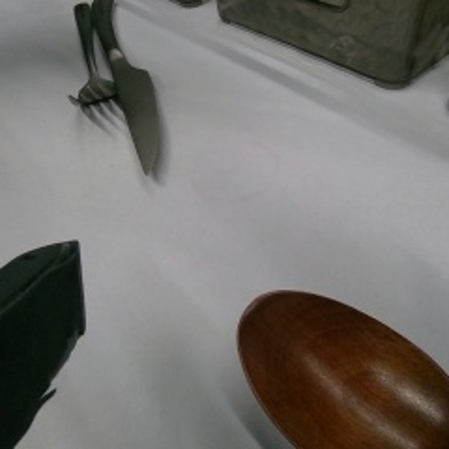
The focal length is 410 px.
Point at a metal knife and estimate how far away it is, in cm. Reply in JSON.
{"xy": [131, 79], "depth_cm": 23.6}
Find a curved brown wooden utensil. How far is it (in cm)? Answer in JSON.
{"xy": [352, 390], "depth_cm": 10.1}
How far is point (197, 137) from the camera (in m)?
0.199
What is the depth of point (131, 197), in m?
0.178
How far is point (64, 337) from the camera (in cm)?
7.7
